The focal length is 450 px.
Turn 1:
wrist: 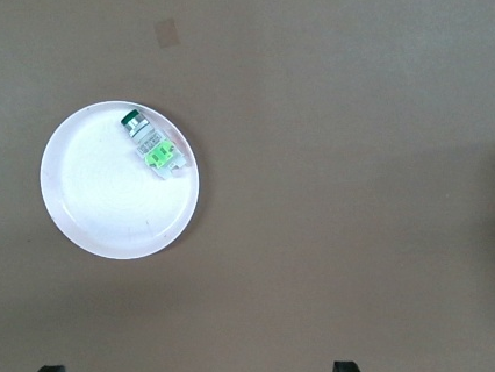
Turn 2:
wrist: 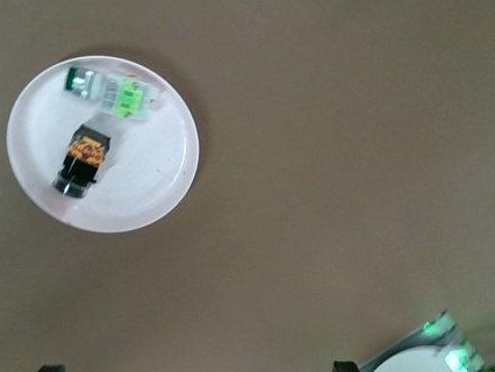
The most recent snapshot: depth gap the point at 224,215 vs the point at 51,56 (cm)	10
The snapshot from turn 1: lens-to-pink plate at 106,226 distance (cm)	54
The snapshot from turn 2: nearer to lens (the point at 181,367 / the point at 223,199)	point at 223,199
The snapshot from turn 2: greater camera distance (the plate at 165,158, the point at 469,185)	point at 469,185
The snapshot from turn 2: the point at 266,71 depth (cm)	46
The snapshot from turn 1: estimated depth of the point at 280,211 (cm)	54
